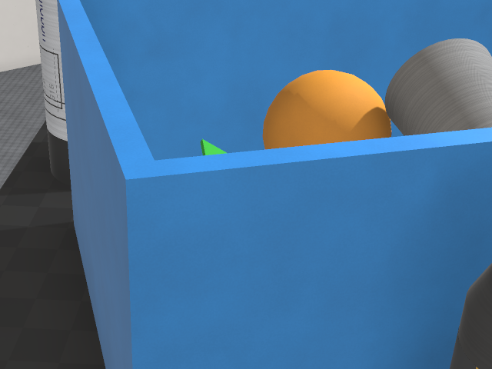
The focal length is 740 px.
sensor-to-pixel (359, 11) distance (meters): 0.53
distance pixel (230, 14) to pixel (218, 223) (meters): 0.26
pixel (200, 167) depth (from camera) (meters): 0.27
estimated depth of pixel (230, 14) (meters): 0.50
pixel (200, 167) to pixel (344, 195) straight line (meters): 0.06
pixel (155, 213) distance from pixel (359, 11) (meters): 0.32
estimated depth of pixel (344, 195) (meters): 0.29
